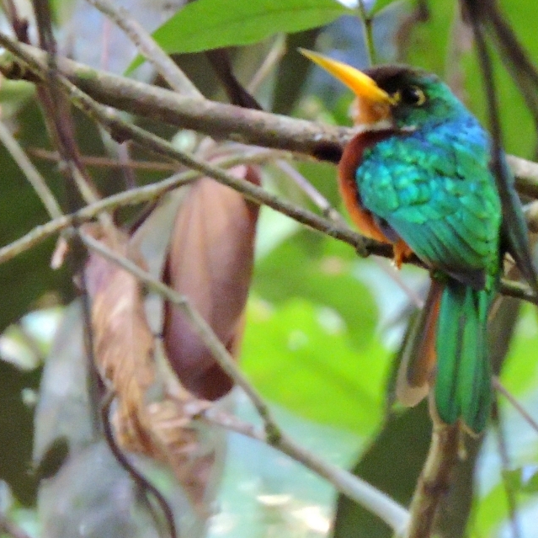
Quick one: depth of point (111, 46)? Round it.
72 cm
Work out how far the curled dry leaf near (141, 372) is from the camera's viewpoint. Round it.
61 cm
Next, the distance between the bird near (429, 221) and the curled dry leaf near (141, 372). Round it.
13 cm
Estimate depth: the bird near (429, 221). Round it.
64 cm
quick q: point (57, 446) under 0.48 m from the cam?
No
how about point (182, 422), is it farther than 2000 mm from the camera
No
